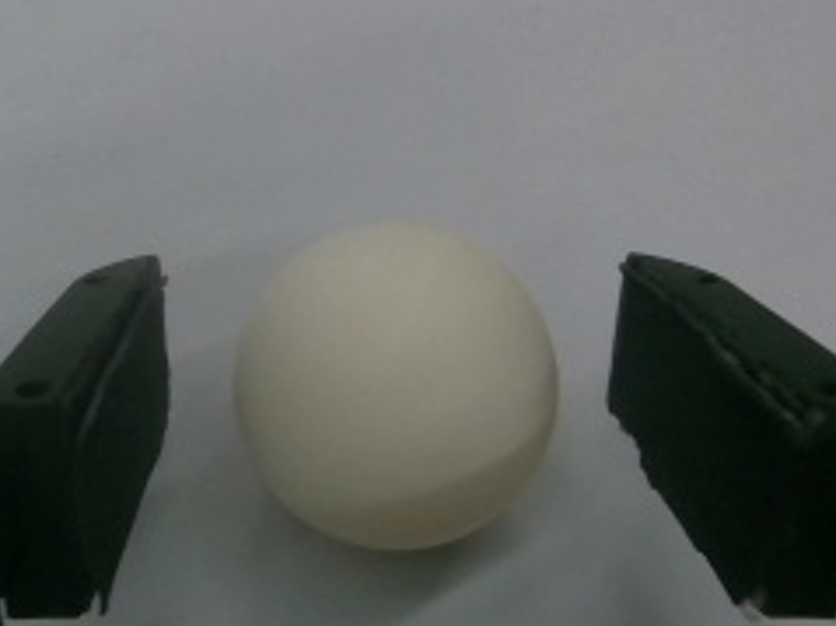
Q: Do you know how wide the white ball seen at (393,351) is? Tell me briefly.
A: Width-wise, the white ball seen at (393,351) comes in at 3.8 centimetres.
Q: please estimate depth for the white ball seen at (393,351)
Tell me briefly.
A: The distance from the camera to the white ball seen at (393,351) is 8.1 centimetres.
